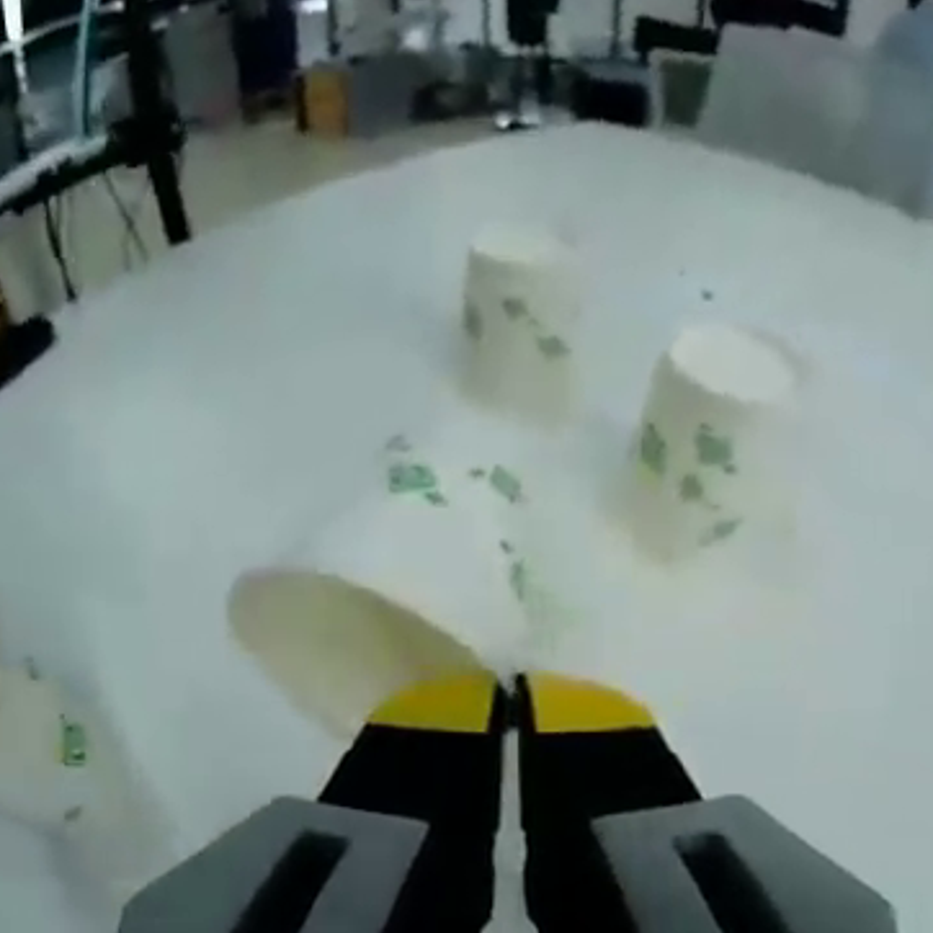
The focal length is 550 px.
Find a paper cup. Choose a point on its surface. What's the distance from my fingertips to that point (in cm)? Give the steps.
Where the fingertips would meet: at (550, 654), depth ~ 12.8 cm
Paper cup: at (519, 318), depth ~ 24.6 cm
Ahead = object depth - fingertip depth = 24.6 - 12.8 = 11.8 cm
Right of the fingertips ~ -0.4 cm
Down from the fingertips ~ -10.7 cm
Distance = sqrt(ahead**2 + right**2 + down**2) = sqrt(11.8**2 + (-0.4)**2 + (-10.7)**2) = 15.9 cm
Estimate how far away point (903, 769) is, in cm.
13.1
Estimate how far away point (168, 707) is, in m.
0.159
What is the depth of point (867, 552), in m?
0.208
